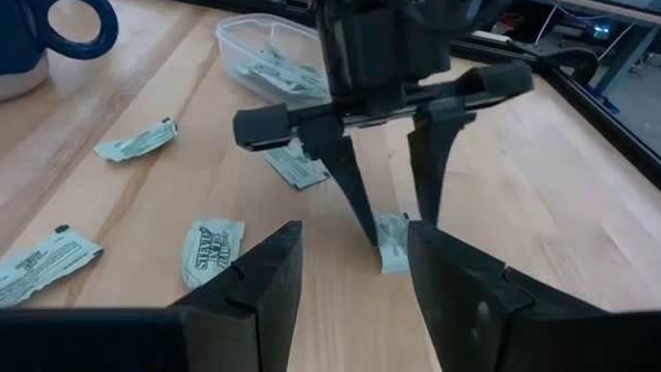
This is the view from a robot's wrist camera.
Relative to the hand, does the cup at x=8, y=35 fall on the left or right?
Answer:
left
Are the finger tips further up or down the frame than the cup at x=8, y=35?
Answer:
down
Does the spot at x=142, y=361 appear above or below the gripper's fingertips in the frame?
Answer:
below
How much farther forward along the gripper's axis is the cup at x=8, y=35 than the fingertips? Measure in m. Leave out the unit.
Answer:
0.188
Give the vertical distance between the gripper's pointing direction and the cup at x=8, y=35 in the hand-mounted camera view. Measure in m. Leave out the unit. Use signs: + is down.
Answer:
-0.058
